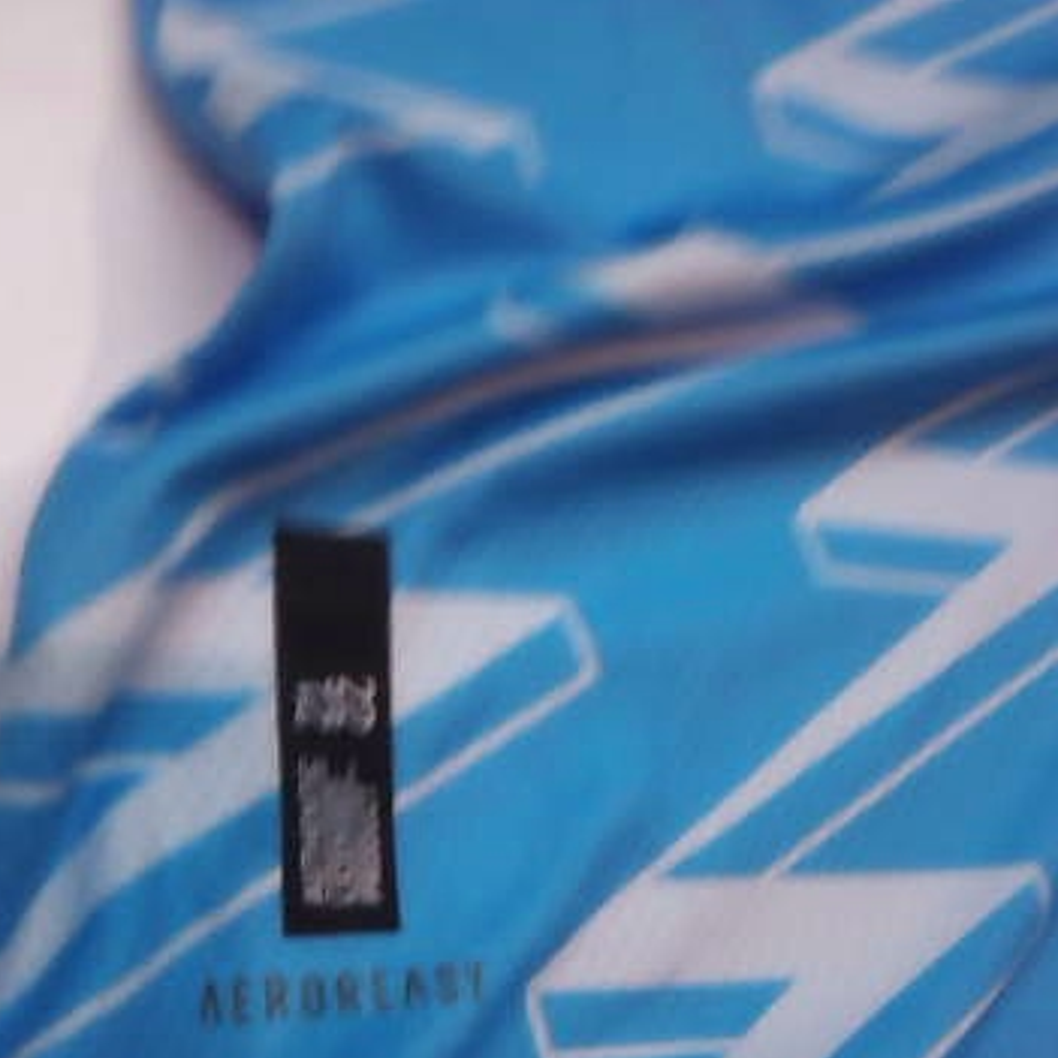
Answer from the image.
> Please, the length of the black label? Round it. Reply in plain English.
I make the black label about 5 cm.
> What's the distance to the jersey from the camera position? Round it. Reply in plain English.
About 22 cm.
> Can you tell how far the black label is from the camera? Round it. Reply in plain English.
Its depth is about 18 cm.
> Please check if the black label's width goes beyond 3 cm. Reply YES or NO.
NO
